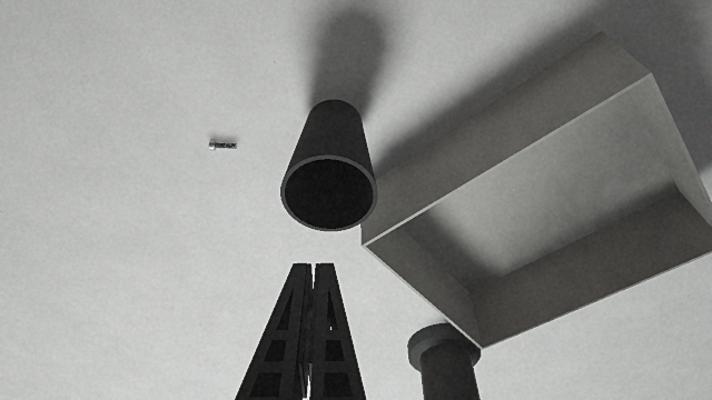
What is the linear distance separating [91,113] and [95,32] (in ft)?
0.237

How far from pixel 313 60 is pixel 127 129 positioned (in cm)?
17.2

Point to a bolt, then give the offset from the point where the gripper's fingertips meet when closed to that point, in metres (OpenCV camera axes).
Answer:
(220, 146), offset (-0.104, -0.069, 0.266)

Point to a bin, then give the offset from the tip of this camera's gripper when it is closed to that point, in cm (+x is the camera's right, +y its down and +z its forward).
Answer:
(546,201), offset (19.2, -2.2, 30.9)

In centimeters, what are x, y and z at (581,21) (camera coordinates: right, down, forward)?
(16.4, -13.0, 33.8)

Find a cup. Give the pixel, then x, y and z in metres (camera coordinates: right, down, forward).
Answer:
(330, 181), at (-0.020, -0.015, 0.370)

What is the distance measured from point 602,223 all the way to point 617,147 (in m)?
0.090

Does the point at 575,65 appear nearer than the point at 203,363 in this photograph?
Yes

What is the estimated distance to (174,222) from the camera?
461mm

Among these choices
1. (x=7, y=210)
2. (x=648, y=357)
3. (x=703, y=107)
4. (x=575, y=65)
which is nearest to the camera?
(x=575, y=65)

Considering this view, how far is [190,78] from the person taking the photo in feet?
1.200

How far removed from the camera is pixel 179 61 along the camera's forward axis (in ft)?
1.172

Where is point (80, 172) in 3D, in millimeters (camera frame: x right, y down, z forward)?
(-251, -25, 423)

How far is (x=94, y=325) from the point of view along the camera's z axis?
0.566 metres

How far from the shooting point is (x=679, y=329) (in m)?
0.570

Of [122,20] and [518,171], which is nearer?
[122,20]

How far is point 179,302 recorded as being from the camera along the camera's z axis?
1.769ft

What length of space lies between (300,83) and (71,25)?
171mm

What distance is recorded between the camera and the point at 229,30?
1.123ft

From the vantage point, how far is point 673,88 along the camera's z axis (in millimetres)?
371
